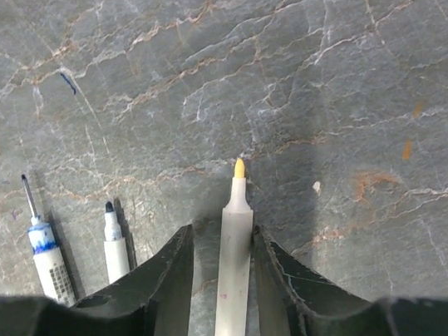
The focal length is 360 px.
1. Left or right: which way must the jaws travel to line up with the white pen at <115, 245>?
left
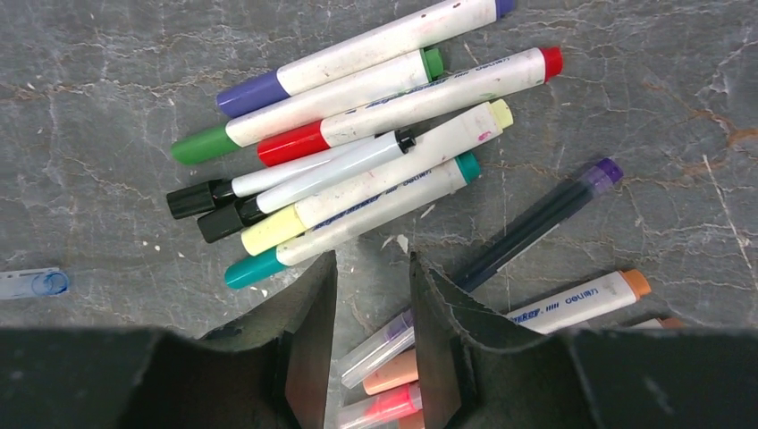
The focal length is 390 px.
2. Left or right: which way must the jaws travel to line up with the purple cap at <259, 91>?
left
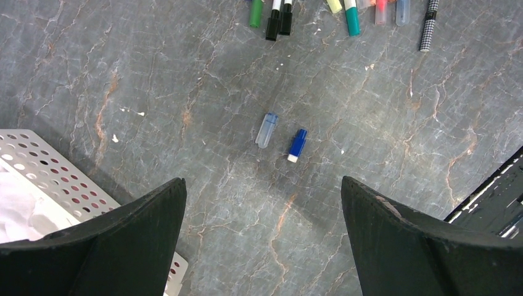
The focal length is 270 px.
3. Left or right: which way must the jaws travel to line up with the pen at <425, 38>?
right
